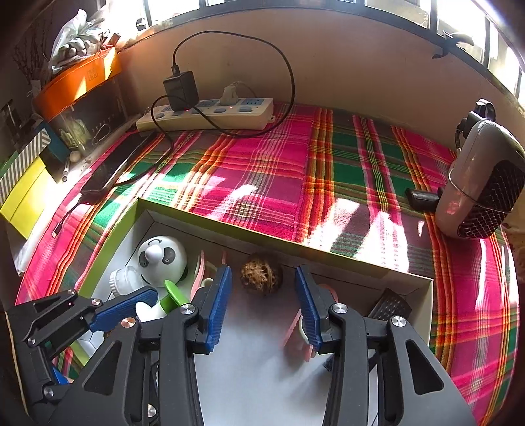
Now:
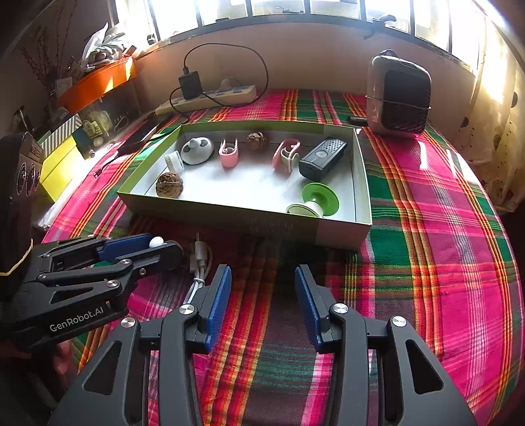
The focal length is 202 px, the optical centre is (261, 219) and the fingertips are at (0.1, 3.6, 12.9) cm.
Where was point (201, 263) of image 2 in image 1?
out of view
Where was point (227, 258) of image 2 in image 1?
out of view
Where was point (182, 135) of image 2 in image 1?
[143, 213]
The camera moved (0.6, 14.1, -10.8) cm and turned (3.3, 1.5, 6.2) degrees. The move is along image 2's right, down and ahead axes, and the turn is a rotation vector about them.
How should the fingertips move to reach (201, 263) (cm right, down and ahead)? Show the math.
Match in image 1: out of view, so can't triangulate
Depth ≈ 14.3 cm
Right of the camera ≈ -4.4 cm
Down from the camera ≈ 3.3 cm
Offset = (right, down, depth) − fingertips = (-4.4, 3.3, 14.3) − (0.1, 3.6, 12.9) = (-4.5, -0.3, 1.4) cm
Would closing now pinch that exact spot? maybe
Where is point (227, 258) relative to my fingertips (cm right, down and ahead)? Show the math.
Match in image 1: out of view, so can't triangulate
Depth ≈ 15.8 cm
Right of the camera = (x − centre x) × depth ÷ focal length = (227 − 261) × 15.8 ÷ 202 = -2.7 cm
Down from the camera = (y − centre y) × depth ÷ focal length = (258 − 219) × 15.8 ÷ 202 = 3.1 cm
Offset = (right, down, depth) − fingertips = (-2.7, 3.1, 15.8) − (0.1, 3.6, 12.9) = (-2.8, -0.5, 2.9) cm
Would closing now pinch that exact spot? no
